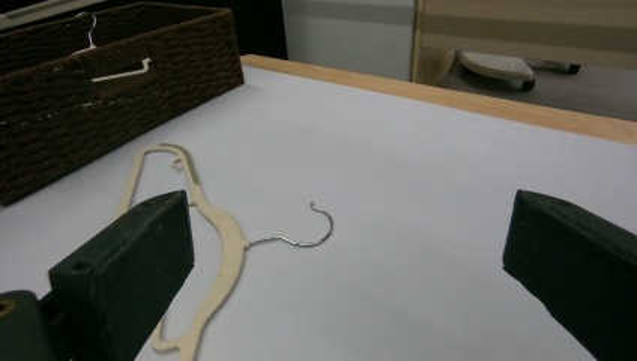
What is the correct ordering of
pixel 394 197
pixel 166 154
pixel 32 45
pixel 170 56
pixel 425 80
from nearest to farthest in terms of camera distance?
pixel 394 197 → pixel 166 154 → pixel 170 56 → pixel 32 45 → pixel 425 80

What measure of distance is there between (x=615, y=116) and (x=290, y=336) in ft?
5.988

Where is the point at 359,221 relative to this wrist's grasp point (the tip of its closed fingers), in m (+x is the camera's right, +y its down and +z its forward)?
(0.029, 0.031, 0.184)

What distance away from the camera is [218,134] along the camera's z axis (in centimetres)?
44.3

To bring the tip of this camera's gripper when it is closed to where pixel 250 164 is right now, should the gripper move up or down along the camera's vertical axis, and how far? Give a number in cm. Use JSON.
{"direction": "up", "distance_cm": 2.5}

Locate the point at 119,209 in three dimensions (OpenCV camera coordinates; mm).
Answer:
(-207, 31, 339)

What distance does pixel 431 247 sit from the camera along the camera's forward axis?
10.52 inches

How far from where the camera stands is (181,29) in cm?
44.9

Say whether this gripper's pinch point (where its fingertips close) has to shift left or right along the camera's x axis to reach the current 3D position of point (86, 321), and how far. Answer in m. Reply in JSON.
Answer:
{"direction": "left", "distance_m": 0.050}

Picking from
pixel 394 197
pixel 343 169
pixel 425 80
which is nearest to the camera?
pixel 394 197

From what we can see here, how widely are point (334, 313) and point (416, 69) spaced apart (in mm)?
1487

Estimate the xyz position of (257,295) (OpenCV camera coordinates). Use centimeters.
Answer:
(-4.6, 8.8, 24.9)

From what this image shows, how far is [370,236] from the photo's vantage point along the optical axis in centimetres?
28.2

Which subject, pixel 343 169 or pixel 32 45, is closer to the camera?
pixel 343 169

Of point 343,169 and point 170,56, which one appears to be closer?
point 343,169

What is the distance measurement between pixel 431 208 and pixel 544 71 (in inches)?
79.80

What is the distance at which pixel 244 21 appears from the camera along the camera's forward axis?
1368 millimetres

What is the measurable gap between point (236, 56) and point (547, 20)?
3.896 ft

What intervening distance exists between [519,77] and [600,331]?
1.924 meters

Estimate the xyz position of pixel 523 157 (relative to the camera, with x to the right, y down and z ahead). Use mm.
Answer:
(218, -24, 343)

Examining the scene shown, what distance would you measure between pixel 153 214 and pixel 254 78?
54.8 cm

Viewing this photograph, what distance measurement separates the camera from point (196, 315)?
0.784ft

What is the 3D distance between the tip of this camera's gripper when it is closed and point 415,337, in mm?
150

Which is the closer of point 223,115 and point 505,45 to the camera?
point 223,115

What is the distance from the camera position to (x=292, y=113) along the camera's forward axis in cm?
47.0

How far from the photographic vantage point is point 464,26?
1.318 meters

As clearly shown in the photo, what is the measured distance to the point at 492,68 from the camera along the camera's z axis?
1684 mm
